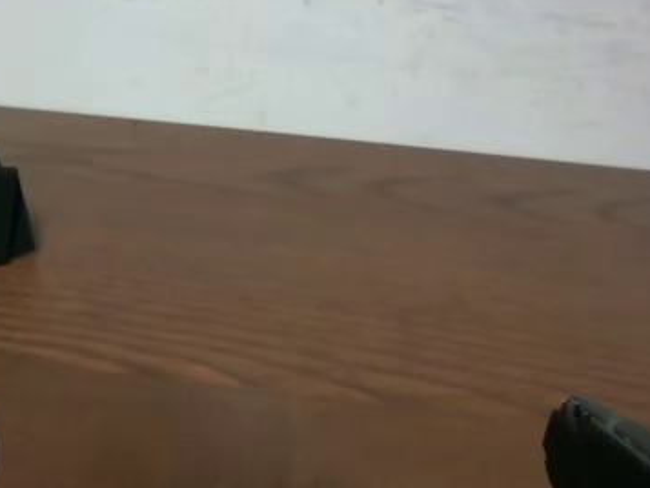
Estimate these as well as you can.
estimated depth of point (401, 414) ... 12.7 inches
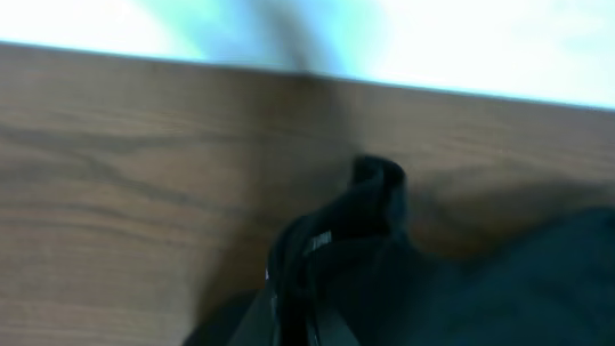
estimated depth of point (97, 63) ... 12.9 inches
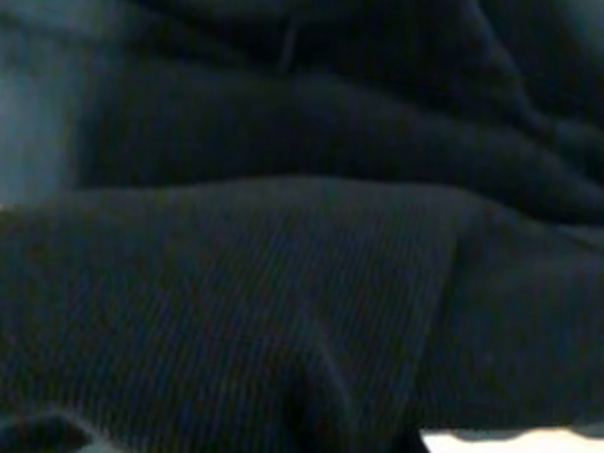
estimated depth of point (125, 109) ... 7.5 inches
